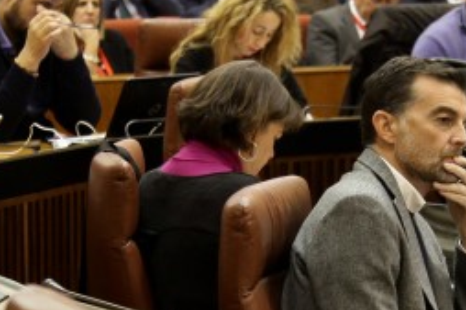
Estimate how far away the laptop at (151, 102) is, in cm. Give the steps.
Opposite edges: (107, 135), (196, 76)
True size ≈ 33.0 cm
Size in pixels = √((196 - 107)² + (135 - 76)²) = 107 px
Focal length ≈ 1750 px
Distance = focal length × true size / size in pixels = 1750 × 33.0 / 107 = 539.7 cm
